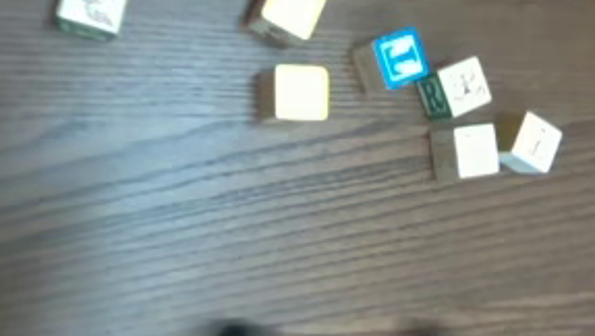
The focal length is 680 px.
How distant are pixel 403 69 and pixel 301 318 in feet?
0.513

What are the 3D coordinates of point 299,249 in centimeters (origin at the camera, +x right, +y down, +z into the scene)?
(0.1, 4.7, 39.9)

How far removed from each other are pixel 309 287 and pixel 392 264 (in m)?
0.056

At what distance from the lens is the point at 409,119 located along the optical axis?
0.425 m

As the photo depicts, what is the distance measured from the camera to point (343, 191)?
0.409 metres

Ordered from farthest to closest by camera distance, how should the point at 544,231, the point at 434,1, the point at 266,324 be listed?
the point at 544,231 > the point at 434,1 > the point at 266,324

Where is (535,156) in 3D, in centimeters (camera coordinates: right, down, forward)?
(15.0, -0.8, 42.3)

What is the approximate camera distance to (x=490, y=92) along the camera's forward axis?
1.460 feet

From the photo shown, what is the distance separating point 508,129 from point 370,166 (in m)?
0.096

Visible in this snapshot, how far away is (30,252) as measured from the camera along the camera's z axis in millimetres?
348

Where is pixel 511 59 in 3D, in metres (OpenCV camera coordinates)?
(0.146, -0.075, 0.453)

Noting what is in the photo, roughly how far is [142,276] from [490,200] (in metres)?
0.227

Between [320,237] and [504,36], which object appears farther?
[504,36]

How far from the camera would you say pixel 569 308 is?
468 mm

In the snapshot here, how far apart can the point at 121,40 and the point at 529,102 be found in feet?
0.897

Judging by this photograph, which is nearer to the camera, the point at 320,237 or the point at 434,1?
the point at 320,237

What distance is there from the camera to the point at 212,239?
1.251ft

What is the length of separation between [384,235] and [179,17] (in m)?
0.179

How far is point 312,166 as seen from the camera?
0.402 metres

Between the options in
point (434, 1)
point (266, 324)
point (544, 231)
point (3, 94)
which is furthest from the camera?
point (544, 231)

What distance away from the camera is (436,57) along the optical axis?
43.2 centimetres

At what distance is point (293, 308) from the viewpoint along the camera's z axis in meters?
0.398

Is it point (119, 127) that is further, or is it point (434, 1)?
point (434, 1)
